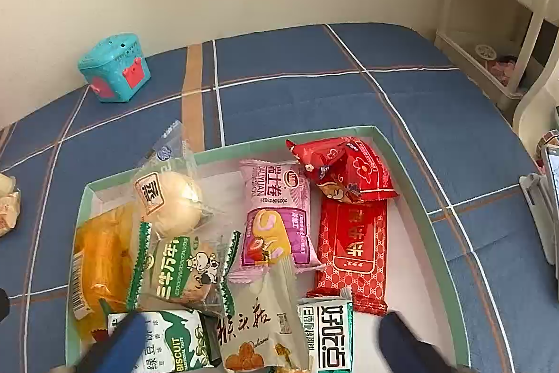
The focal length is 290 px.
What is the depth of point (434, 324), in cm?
18.6
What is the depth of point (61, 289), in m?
0.24
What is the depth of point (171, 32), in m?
0.39
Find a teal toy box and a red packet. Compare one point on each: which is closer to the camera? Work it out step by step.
Teal toy box: at (113, 68), depth ≈ 31.2 cm
Red packet: at (347, 171), depth ≈ 19.5 cm
Comparison: 19.5 < 31.2
Closer: red packet
